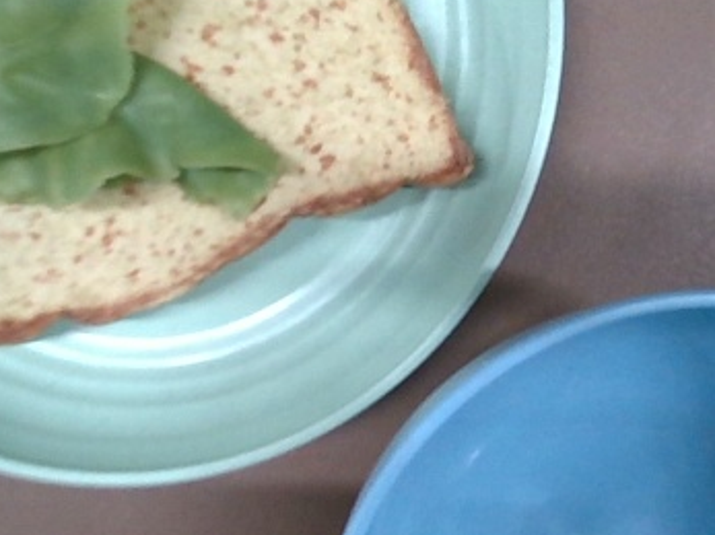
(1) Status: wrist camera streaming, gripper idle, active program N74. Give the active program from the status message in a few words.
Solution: Program N74
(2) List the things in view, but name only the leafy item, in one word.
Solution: Lettuce
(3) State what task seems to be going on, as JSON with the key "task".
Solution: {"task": "making a sandwich"}
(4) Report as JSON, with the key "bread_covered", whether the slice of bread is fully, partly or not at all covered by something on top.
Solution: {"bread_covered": "partly"}
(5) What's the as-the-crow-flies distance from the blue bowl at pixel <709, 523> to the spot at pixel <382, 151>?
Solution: around 12.1 cm
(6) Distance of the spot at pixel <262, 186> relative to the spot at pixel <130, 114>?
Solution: around 3.0 cm
